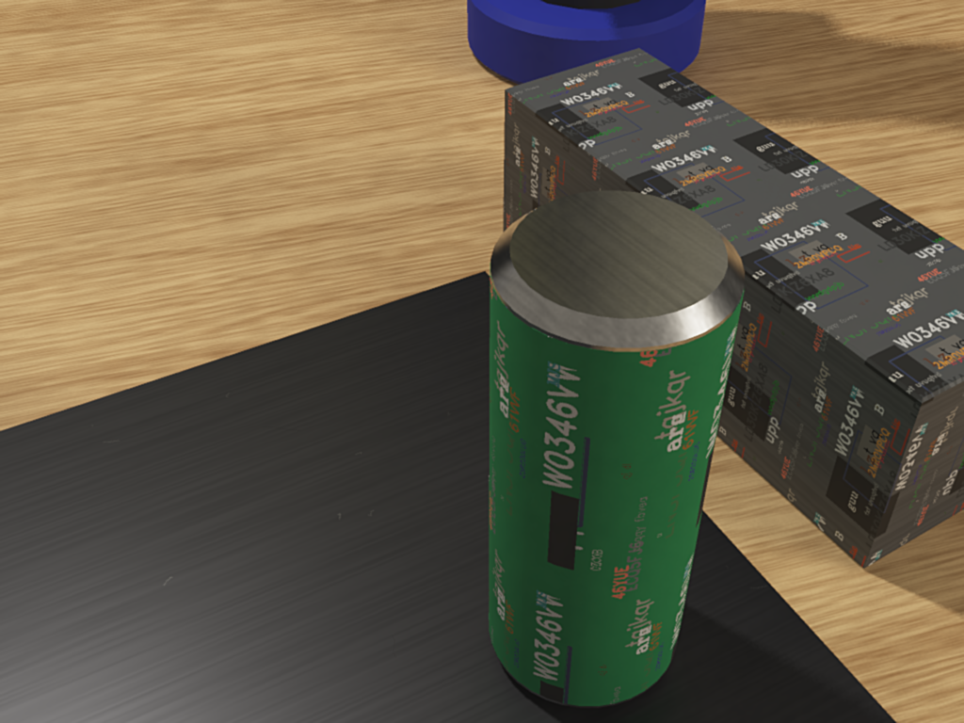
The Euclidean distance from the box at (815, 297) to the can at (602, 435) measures 12.3 cm.
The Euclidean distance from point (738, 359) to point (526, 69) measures 25.2 cm.
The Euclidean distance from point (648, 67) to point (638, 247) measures 21.9 cm.
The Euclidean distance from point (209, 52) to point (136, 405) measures 27.0 cm.
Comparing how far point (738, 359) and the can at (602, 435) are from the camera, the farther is point (738, 359).
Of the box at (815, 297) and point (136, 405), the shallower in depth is the box at (815, 297).
